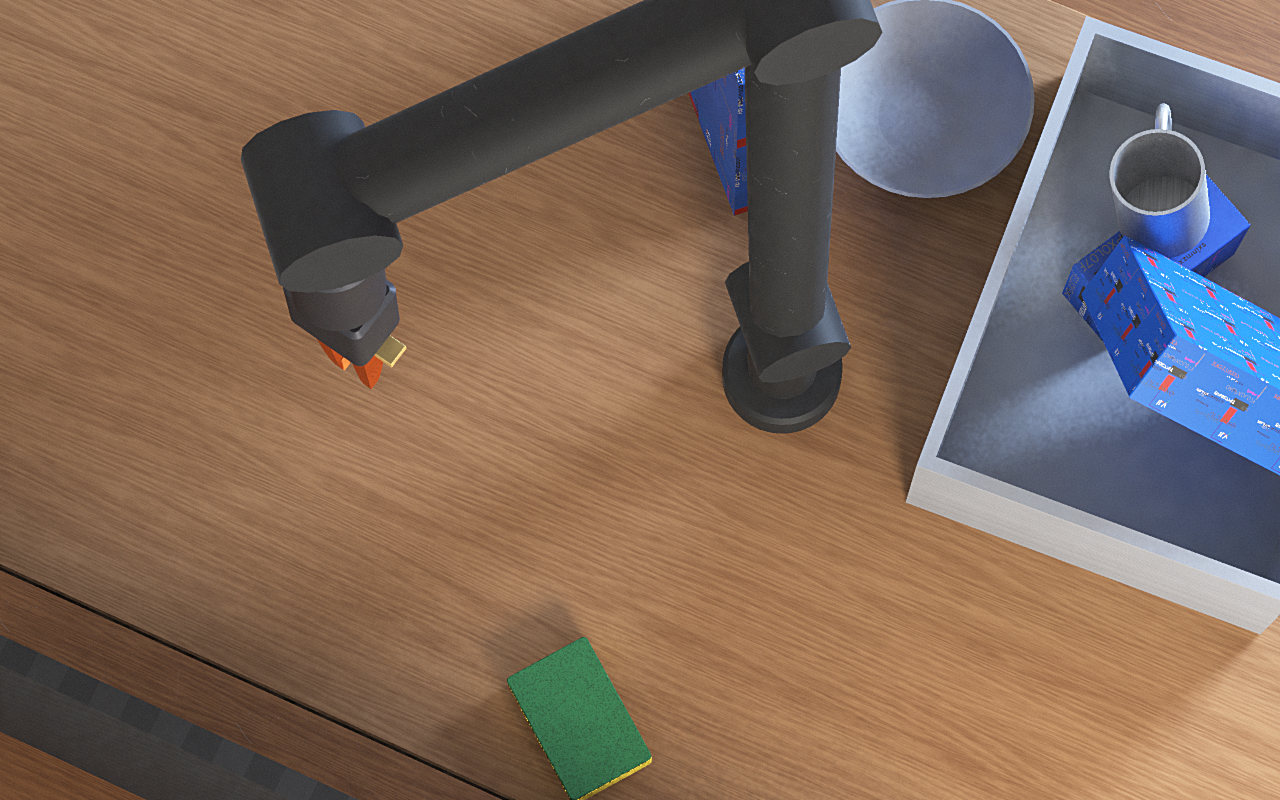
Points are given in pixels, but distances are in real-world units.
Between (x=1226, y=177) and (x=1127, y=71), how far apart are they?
0.13 metres

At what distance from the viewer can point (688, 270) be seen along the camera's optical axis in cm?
232.2

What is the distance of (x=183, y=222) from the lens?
2343 millimetres

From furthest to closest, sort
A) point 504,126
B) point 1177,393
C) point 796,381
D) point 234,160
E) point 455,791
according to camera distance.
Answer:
point 455,791
point 234,160
point 796,381
point 1177,393
point 504,126

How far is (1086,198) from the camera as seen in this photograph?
2.33 meters

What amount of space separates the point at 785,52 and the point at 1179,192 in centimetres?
80.3

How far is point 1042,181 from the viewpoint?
2334mm

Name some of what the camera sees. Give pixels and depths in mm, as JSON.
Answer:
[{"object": "bowl", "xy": [934, 100], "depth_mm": 2354}]

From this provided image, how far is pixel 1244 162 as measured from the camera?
2.33 m

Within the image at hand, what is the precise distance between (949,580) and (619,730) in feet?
0.96

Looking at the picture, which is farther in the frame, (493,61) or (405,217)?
(493,61)

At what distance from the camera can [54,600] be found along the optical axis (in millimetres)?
3142

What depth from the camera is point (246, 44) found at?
93.92 inches

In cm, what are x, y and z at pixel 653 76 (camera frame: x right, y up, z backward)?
(0.7, 17.8, -154.1)

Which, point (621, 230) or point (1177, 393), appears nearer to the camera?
point (1177, 393)

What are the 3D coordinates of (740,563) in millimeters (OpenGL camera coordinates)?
(81, -132, -2253)

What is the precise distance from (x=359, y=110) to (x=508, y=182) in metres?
0.14

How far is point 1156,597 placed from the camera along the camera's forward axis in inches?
88.12
